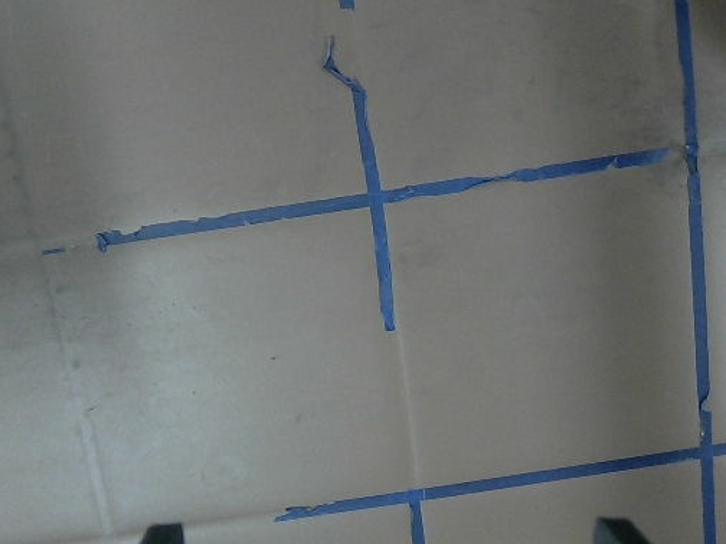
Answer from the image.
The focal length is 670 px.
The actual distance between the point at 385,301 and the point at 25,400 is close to 28.7 centimeters.
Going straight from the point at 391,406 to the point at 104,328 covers 22.7 centimeters.
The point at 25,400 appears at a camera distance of 50.1 centimeters.
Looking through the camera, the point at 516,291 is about 51.1 centimeters away.
